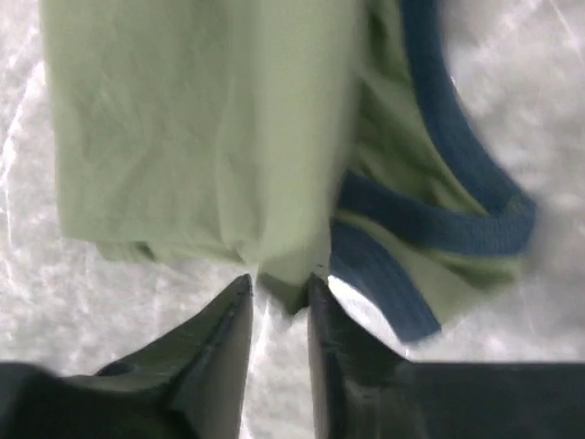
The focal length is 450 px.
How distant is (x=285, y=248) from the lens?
0.151 metres

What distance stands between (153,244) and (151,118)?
0.235ft

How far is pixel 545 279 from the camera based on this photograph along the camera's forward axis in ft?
0.554

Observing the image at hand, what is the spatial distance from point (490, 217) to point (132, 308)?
0.769 ft

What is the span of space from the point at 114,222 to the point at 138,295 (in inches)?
2.16

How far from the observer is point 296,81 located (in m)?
0.164

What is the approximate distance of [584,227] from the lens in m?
0.160

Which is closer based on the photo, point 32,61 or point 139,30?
point 139,30

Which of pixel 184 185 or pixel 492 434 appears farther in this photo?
pixel 184 185

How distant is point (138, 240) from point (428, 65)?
0.185 m

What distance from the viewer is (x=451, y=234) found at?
6.92 inches

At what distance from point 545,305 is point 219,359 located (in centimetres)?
13.6

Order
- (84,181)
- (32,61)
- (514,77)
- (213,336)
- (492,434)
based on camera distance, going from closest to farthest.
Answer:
(492,434), (213,336), (514,77), (84,181), (32,61)

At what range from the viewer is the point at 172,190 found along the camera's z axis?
245 mm

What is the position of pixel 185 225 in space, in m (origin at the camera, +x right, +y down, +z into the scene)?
(-0.058, 0.003, 0.242)

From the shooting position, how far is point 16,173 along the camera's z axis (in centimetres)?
35.1

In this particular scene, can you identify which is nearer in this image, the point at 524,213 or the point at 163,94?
the point at 524,213

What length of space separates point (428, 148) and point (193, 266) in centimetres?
15.3

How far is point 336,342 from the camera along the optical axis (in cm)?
9.0

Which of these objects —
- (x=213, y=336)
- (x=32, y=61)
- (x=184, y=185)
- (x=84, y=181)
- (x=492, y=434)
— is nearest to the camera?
(x=492, y=434)

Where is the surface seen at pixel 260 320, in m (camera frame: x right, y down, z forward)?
(-0.017, 0.055, 0.245)

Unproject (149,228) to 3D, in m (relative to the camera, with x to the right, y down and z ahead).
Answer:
(-0.081, 0.005, 0.256)

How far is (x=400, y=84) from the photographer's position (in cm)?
18.0
